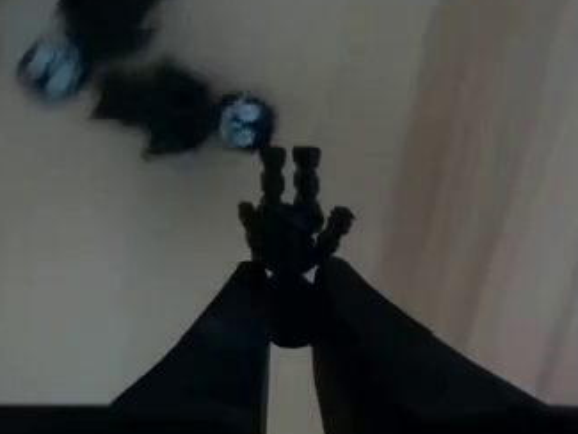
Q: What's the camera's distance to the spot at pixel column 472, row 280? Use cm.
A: The spot at pixel column 472, row 280 appears at a camera distance of 13.8 centimetres.
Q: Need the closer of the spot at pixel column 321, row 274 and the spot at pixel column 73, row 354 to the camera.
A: Between the spot at pixel column 321, row 274 and the spot at pixel column 73, row 354, the one that comes first in depth is the spot at pixel column 321, row 274.
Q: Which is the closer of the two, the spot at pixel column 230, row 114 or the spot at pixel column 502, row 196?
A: Weighing the spot at pixel column 230, row 114 against the spot at pixel column 502, row 196 for camera distance, the nearer is the spot at pixel column 230, row 114.
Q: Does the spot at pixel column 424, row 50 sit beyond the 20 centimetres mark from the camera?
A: No
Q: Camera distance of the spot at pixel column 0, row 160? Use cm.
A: The spot at pixel column 0, row 160 sits 11.0 centimetres from the camera.
